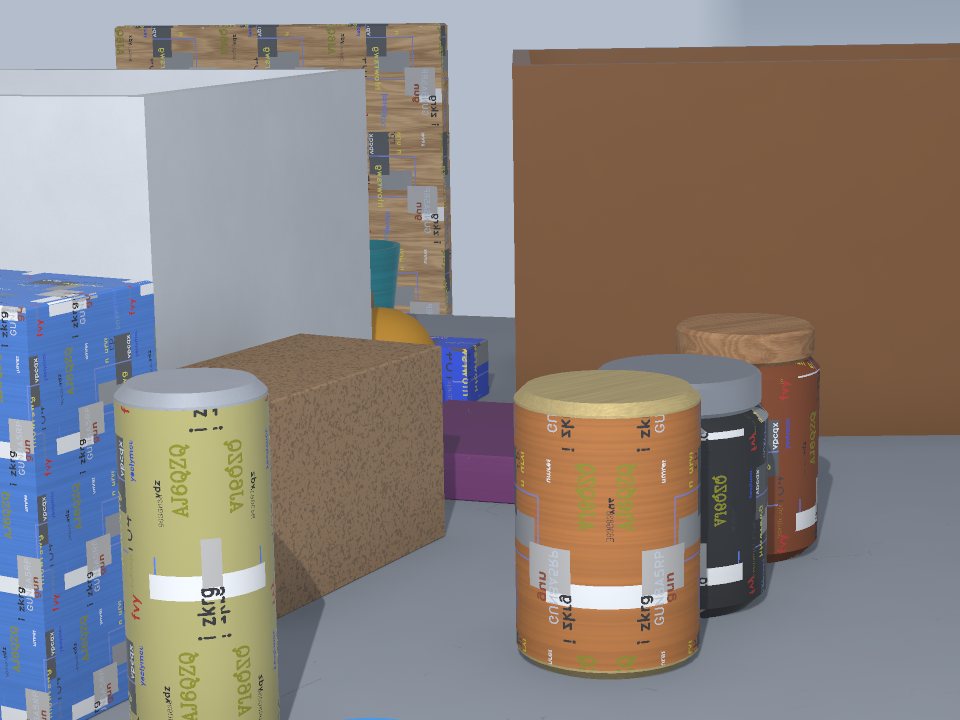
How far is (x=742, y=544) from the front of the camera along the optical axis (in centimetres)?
83.6

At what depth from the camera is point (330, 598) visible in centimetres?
87.5

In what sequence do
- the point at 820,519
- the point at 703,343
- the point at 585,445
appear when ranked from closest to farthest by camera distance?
the point at 585,445, the point at 703,343, the point at 820,519

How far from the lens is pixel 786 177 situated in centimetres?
113.9

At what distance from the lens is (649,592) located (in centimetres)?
76.1

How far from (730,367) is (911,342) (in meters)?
0.337

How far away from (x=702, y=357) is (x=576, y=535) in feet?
0.495

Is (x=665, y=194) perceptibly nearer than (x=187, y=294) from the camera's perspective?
No

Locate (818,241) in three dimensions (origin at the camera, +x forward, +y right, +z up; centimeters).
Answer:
(114.6, 19.7, 6.9)

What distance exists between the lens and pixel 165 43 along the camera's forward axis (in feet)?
11.601

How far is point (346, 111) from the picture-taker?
3.585 ft

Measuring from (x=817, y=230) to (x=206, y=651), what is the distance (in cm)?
58.0

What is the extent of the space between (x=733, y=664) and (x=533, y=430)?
12.5cm

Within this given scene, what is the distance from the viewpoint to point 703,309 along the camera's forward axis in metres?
1.155

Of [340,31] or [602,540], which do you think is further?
[340,31]

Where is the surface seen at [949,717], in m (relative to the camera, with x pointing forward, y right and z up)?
(0.724, 0.172, -0.131)

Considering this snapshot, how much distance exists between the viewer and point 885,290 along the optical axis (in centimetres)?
115.1

